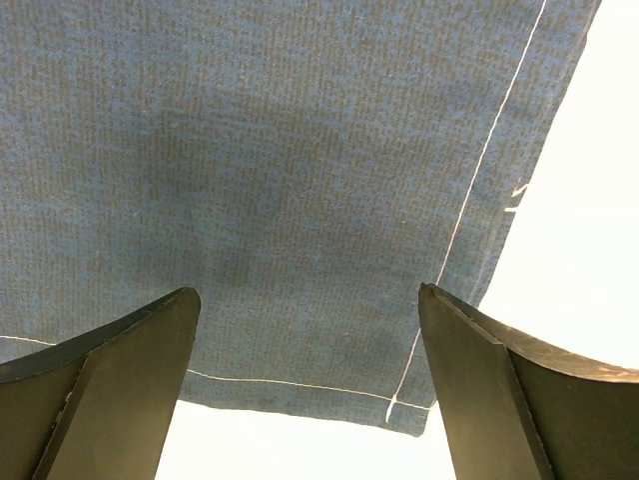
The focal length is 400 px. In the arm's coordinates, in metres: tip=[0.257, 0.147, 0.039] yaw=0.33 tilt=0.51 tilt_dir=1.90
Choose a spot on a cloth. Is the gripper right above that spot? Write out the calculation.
Cloth: pixel (298, 160)
Going straight down, the gripper lands at: (308, 278)
Error right in the picture ≈ -0.003 m
Error up in the picture ≈ 0.047 m
Picture right, in the arm's axes = (cos(yaw), sin(yaw)) = (cos(0.33), sin(0.33)) = (0.946, 0.324)
Picture up, in the arm's axes = (-sin(yaw), cos(yaw)) = (-0.324, 0.946)
Move = error right * picture right + error up * picture up = -0.003 * (0.946, 0.324) + 0.047 * (-0.324, 0.946) = (-0.018, 0.043) m
Target = tip + move = (0.257, 0.147) + (-0.018, 0.043) = (0.239, 0.190) m
Length of the move = sqrt((-0.018)^2 + 0.043^2) = 0.047 m
Lined up (within 0.02 m)? 0.047 >= 0.02, so no
